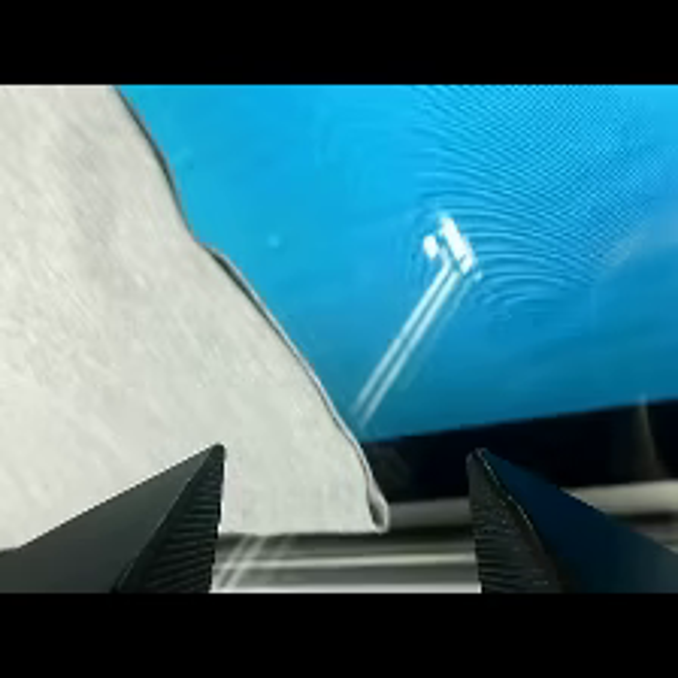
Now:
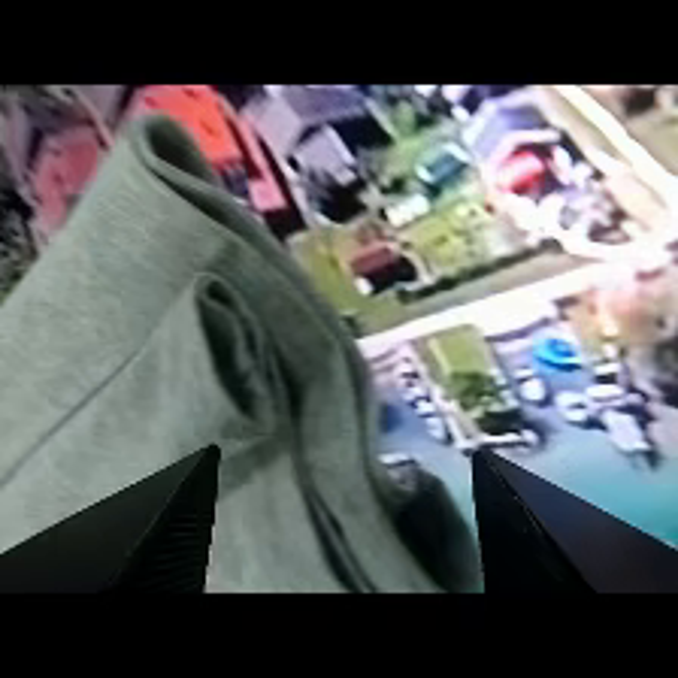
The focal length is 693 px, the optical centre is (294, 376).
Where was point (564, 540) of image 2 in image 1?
on the gripper
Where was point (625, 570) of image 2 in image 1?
on the gripper
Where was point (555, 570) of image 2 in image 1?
on the gripper
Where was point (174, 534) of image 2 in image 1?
on the gripper
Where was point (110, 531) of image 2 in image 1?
on the gripper
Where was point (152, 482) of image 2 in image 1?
on the gripper
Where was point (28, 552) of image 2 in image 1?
on the gripper
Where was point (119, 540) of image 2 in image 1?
on the gripper
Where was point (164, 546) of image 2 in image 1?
on the gripper
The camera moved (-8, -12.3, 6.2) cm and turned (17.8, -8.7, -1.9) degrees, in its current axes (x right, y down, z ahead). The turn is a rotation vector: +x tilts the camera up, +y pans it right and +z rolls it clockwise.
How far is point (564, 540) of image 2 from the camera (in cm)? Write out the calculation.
Match in image 1: it moves with the camera, so can't triangulate
Depth ≈ 13.0 cm
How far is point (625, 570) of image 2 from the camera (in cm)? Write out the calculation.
Match in image 1: it moves with the camera, so can't triangulate
Depth ≈ 11.1 cm
